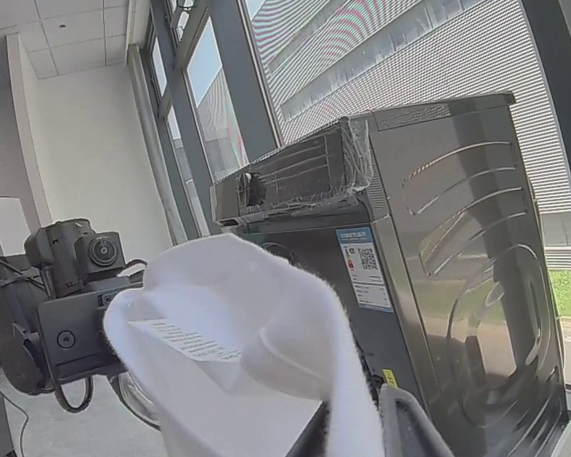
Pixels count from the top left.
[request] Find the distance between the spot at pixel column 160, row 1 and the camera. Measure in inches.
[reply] 125.4 in.
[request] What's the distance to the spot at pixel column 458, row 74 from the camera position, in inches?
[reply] 31.7 in.
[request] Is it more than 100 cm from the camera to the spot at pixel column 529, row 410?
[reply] No.
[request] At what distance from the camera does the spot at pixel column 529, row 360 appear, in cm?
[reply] 56.6 cm.
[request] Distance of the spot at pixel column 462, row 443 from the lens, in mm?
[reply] 484 mm.
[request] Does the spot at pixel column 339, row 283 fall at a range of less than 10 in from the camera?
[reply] No.
